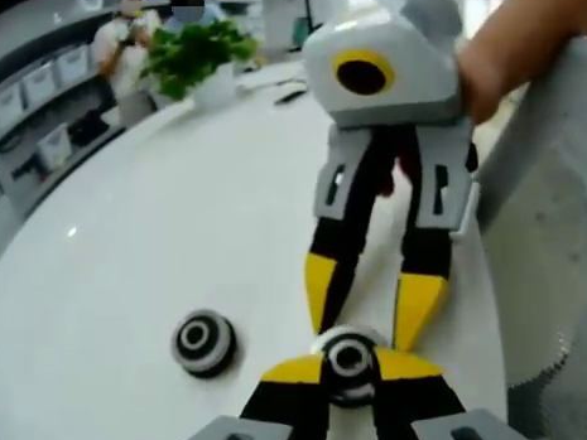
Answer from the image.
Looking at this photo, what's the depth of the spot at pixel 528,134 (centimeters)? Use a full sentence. The distance between the lens and the spot at pixel 528,134 is 16cm.
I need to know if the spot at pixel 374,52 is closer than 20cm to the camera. Yes
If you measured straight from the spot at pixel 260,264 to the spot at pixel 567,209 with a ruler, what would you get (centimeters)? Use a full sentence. Between the spot at pixel 260,264 and the spot at pixel 567,209, the distance is 197cm.
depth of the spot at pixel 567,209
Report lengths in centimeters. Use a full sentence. The depth of the spot at pixel 567,209 is 105cm.
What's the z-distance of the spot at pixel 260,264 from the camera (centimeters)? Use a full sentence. Looking through the camera, the spot at pixel 260,264 is about 20cm away.
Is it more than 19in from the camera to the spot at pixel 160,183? No
